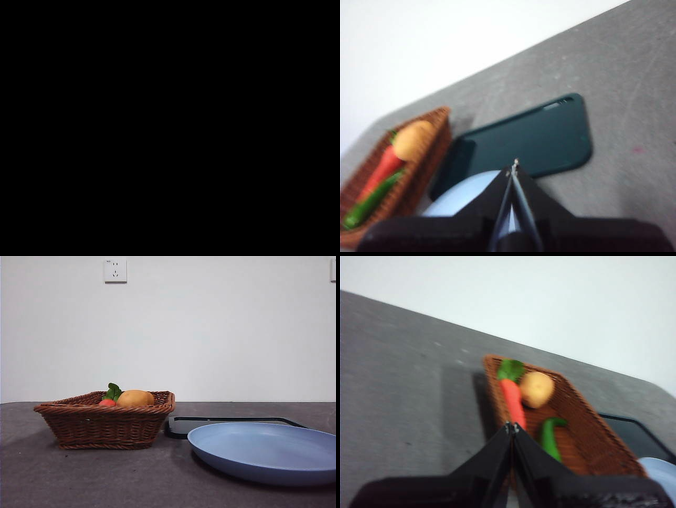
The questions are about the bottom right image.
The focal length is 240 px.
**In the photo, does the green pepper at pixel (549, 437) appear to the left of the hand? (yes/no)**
no

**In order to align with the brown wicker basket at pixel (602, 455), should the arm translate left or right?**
right

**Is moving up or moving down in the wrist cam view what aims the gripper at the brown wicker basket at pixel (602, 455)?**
down

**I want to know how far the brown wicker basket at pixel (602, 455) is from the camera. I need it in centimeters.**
around 35.9 cm

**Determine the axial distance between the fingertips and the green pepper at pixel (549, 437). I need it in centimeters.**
around 16.8 cm

